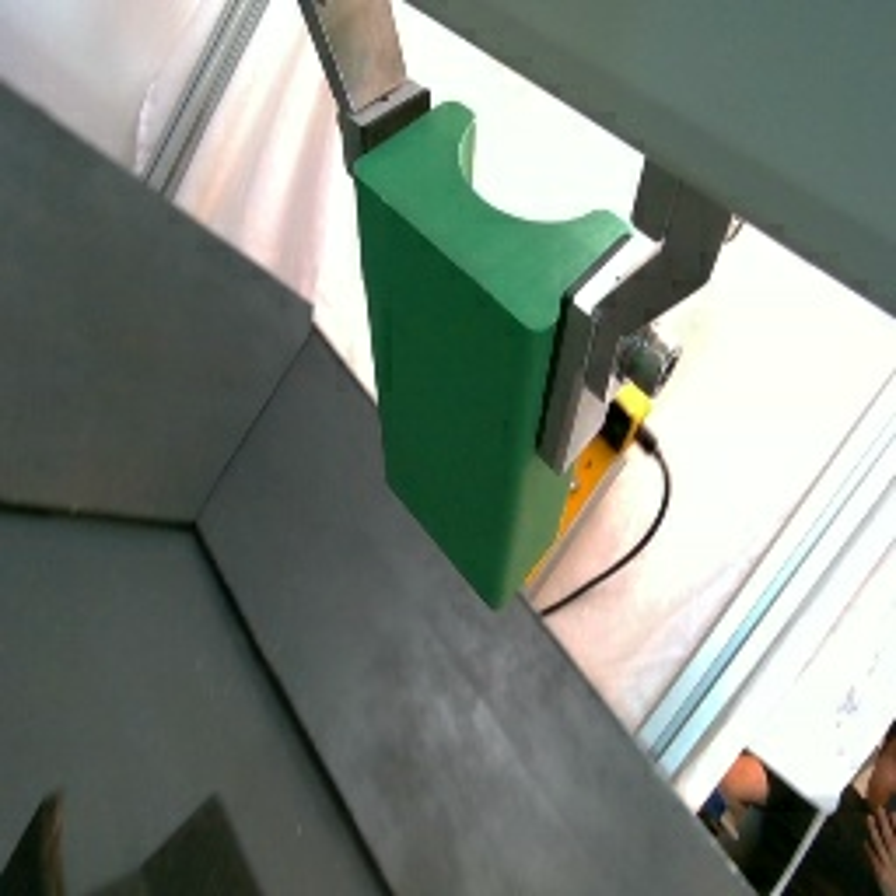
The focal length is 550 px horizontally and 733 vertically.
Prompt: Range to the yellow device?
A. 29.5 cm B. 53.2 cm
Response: B.

